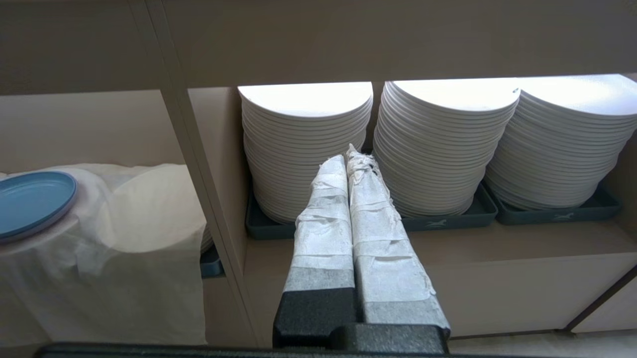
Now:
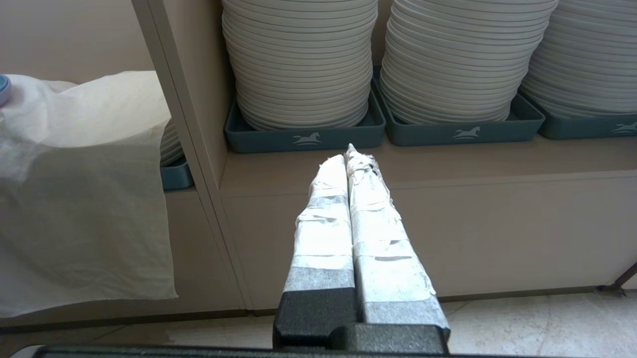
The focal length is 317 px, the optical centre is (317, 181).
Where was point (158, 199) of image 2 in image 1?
[196, 282]
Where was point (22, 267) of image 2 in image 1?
[90, 329]
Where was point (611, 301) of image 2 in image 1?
[565, 341]
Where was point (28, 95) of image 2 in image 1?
[91, 195]
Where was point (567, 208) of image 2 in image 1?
[516, 280]
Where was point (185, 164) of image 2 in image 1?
[218, 259]
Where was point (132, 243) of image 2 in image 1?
[175, 312]
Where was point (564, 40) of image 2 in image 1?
[513, 151]
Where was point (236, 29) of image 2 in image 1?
[256, 156]
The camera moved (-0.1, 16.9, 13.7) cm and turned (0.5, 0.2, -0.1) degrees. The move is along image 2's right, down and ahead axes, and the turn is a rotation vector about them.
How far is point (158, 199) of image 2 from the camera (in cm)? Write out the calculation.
Match in image 1: (196, 282)
Lens distortion: small
Without the rotation = (196, 282) rotated by (-0.5, -0.2, 0.1) degrees = (194, 285)
Disparity in y = 285 - 199 = 86 px
Pixels from centre = 285 - 181 = 104 px
Depth = (focal length · move down - pixels from centre · move ahead) / disparity = (317 · 16.9 - 104 · 13.7) / 86 = (5357.3 - 1424.8) / 86 = 3932.5 / 86 = 45.7 cm
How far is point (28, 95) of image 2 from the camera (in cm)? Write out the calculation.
Match in image 1: (91, 195)
Lens distortion: small
Without the rotation = (91, 195) rotated by (-0.5, -0.2, 0.1) degrees = (89, 197)
Disparity in y = 197 - 95 = 102 px
Pixels from centre = 197 - 181 = 16 px
Depth = (focal length · move down - pixels from centre · move ahead) / disparity = (317 · 16.9 - 16 · 13.7) / 102 = (5357.3 - 219.2) / 102 = 5138.1 / 102 = 50.4 cm
